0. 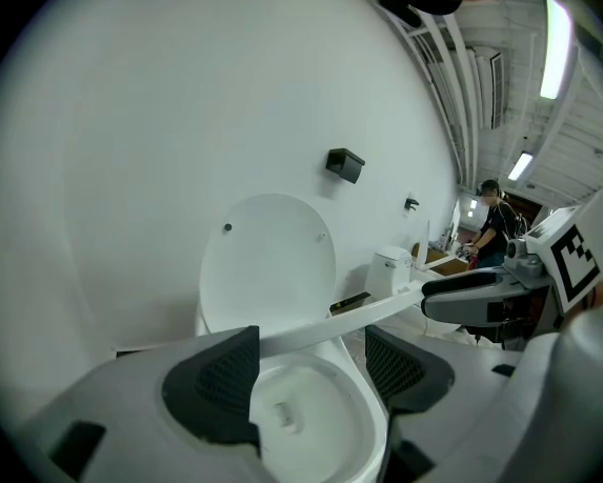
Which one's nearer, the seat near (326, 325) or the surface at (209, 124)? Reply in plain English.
In the depth comparison of the seat near (326, 325) and the surface at (209, 124), the closer one is the seat near (326, 325).
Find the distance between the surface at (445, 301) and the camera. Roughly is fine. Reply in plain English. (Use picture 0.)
The range from the camera to the surface at (445, 301) is 10 centimeters.
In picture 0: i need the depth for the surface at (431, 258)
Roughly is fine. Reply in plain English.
The camera is separated from the surface at (431, 258) by 178 centimeters.
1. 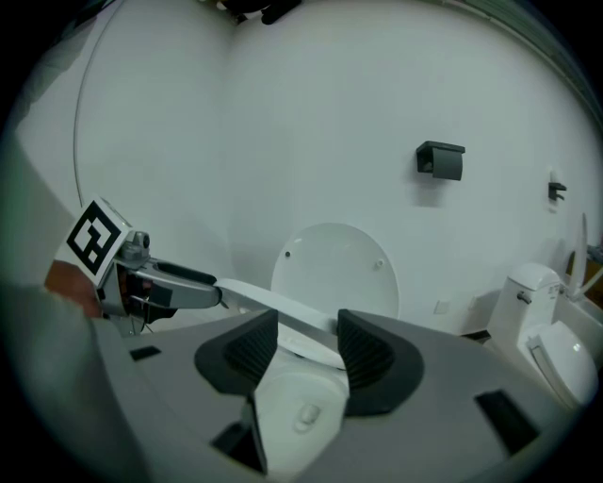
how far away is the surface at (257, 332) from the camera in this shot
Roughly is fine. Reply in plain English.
The surface at (257, 332) sits 8 centimeters from the camera.
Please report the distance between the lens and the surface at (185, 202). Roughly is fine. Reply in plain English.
The surface at (185, 202) has a depth from the camera of 55 centimeters.
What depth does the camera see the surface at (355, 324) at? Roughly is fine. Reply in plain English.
Along the camera's viewing axis, the surface at (355, 324) is 8 centimeters out.
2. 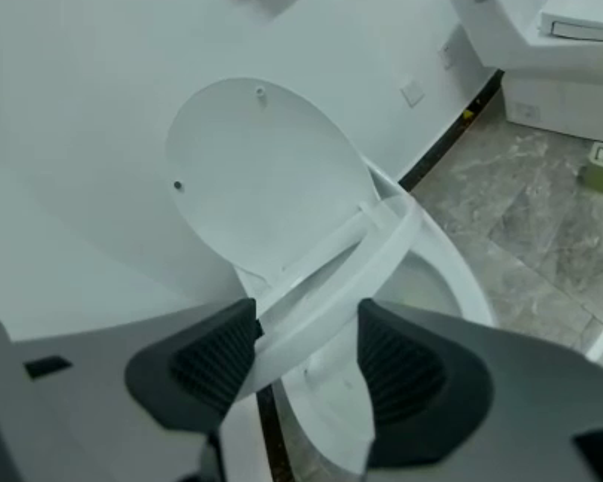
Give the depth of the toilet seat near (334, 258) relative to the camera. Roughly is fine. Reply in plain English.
In this image, the depth of the toilet seat near (334, 258) is roughly 45 centimeters.
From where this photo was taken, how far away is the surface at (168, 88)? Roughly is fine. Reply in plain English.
Judging by eye, the surface at (168, 88) is 50 centimeters from the camera.
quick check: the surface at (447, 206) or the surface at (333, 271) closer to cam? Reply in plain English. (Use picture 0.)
Comparing the surface at (447, 206) and the surface at (333, 271), the smaller distance from the camera belongs to the surface at (333, 271).
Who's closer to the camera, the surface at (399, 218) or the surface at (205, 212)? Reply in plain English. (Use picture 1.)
Of the surface at (399, 218) and the surface at (205, 212), the one in front from the camera's view is the surface at (399, 218).
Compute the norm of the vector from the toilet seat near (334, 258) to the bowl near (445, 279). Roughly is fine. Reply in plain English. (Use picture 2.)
A string stretched from the toilet seat near (334, 258) to the bowl near (445, 279) would measure 21 centimeters.
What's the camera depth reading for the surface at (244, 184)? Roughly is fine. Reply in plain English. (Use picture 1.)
The distance between the lens and the surface at (244, 184) is 71 centimeters.
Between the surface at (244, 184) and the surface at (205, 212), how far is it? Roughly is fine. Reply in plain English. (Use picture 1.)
As the crow flies, the surface at (205, 212) to the surface at (244, 184) is 27 centimeters.
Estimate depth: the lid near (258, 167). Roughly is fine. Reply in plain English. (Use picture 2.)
The lid near (258, 167) has a depth from the camera of 40 centimeters.
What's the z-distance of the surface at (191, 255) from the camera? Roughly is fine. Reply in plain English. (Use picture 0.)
The surface at (191, 255) appears at a camera distance of 54 centimeters.
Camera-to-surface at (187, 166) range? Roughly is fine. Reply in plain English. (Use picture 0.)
The surface at (187, 166) lies at roughly 44 centimeters from the camera.
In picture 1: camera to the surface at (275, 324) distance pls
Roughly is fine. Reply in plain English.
In camera coordinates, the surface at (275, 324) has a depth of 10 centimeters.
